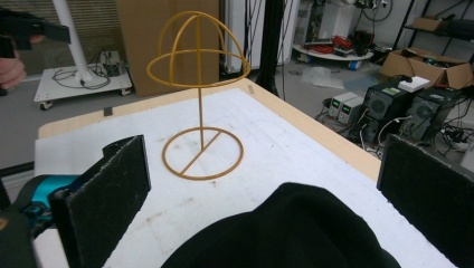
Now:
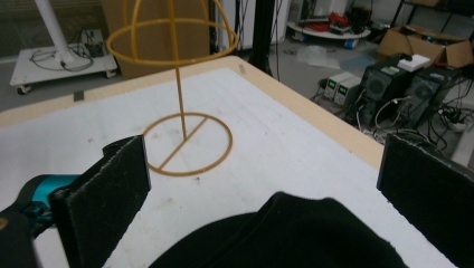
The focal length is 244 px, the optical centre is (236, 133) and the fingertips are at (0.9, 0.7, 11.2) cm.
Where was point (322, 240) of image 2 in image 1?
[312, 213]
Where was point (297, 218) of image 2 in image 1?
[294, 196]
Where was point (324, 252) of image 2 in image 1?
[314, 223]
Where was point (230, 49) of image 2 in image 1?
[243, 75]
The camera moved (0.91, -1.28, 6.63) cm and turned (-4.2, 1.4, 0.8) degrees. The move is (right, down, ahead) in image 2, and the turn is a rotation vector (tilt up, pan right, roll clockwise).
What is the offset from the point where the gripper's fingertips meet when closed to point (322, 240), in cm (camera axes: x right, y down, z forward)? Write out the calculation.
Same point in image 1: (312, 213)
Lens distortion: small
With the camera's turn undone = (312, 213) rotated by (4.2, -1.4, -0.8) degrees = (305, 192)
Parallax in y = 192 - 240 = -48 px
Pixels from centre = 192 - 133 = 59 px
Depth = (focal length · move down - pixels from centre · move ahead) / parallax = (244 · (-1.28) - 59 · 6.63) / (-48) = (-312.32 - 391.17) / (-48) = -703.49 / (-48) = 14.7 cm
Right of the camera = (x - centre x) · depth / focal length = (322 - 236) · 14.7 / 244 = 5.2 cm
Down from the camera = (y - centre y) · depth / focal length = (240 - 133) · 14.7 / 244 = 6.4 cm
From the fingertips = (right, down, depth) - fingertips = (5.2, 6.4, 14.7) - (0.9, 0.7, 11.2) = (4.3, 5.7, 3.5) cm
Would the fingertips close on that exact spot? no
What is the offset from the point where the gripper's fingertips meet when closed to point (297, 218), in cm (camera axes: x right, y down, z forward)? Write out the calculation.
Same point in image 1: (294, 196)
Lens distortion: small
With the camera's turn undone = (294, 196) rotated by (4.2, -1.4, -0.8) degrees = (288, 176)
Parallax in y = 176 - 218 = -42 px
Pixels from centre = 176 - 133 = 43 px
Depth = (focal length · move down - pixels from centre · move ahead) / parallax = (244 · (-1.28) - 43 · 6.63) / (-42) = (-312.32 - 285.09) / (-42) = -597.41 / (-42) = 14.2 cm
Right of the camera = (x - centre x) · depth / focal length = (297 - 236) · 14.2 / 244 = 3.5 cm
Down from the camera = (y - centre y) · depth / focal length = (218 - 133) · 14.2 / 244 = 4.9 cm
From the fingertips = (right, down, depth) - fingertips = (3.5, 4.9, 14.2) - (0.9, 0.7, 11.2) = (2.6, 4.2, 3.0) cm
Would the fingertips close on that exact spot? no
